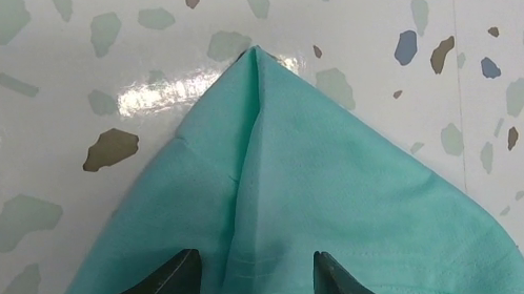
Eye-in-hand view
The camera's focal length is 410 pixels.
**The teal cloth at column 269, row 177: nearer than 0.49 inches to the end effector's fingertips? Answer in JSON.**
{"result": false}

